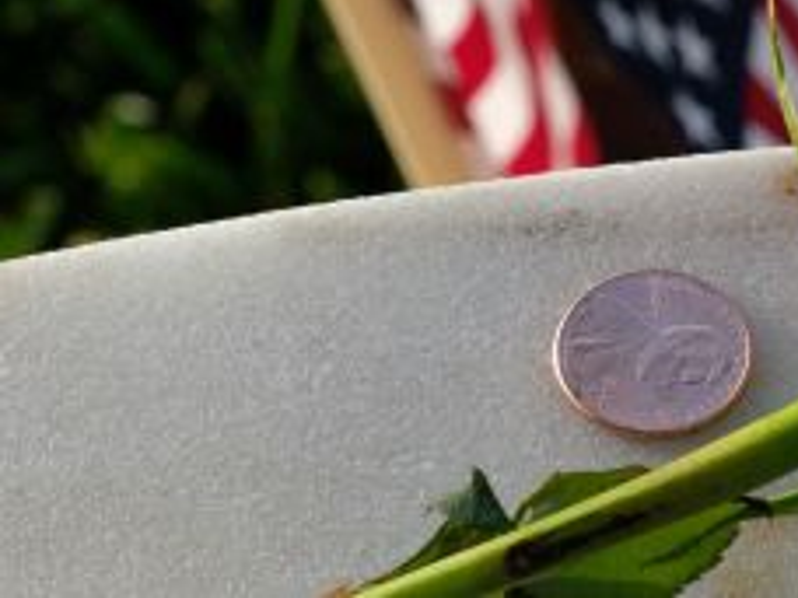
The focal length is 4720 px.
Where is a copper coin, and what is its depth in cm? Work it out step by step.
Location: (652, 351)
Edge pixels: (554, 351), (750, 351)
Apparent span = 750 − 554 = 196 px
Physical span ≈ 1.9 cm
Depth = focal length × physical span / apparent span = 4720 × 1.9 / 196 = 45.8 cm
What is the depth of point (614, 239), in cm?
47.3
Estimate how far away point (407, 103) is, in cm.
68.8
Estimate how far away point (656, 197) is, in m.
0.476
